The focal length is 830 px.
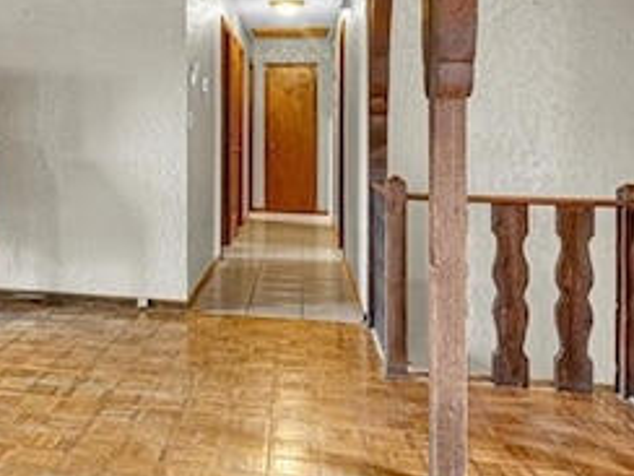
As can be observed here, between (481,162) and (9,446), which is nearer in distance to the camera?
(9,446)

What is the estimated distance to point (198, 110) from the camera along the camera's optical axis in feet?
18.7

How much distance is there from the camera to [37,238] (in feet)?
16.9

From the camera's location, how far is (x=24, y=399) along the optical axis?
333 centimetres

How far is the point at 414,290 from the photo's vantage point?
4864 millimetres

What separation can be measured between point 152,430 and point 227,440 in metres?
0.29

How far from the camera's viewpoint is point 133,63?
16.4ft

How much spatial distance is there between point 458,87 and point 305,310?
284cm

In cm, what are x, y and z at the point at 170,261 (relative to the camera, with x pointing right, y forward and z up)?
(-93, 514, -15)

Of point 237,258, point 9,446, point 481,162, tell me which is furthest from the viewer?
point 237,258

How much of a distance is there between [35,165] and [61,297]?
2.86 ft

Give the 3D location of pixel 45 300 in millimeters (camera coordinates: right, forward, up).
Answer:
(-1750, 5169, -410)

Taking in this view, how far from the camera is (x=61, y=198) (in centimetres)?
510

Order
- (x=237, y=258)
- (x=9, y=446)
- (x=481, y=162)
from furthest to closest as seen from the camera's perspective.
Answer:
(x=237, y=258)
(x=481, y=162)
(x=9, y=446)

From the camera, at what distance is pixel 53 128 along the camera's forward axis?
16.5 feet

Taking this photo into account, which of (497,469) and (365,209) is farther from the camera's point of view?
(365,209)

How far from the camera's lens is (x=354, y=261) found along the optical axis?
6.12 m

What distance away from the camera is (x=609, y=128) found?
4.66 meters

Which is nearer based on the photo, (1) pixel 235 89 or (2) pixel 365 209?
(2) pixel 365 209

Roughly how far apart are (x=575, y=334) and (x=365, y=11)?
2.27m

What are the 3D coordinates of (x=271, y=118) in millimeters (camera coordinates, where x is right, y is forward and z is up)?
(-632, 10937, 1584)

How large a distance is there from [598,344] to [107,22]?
3.30 metres

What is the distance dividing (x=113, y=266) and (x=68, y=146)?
32.0 inches
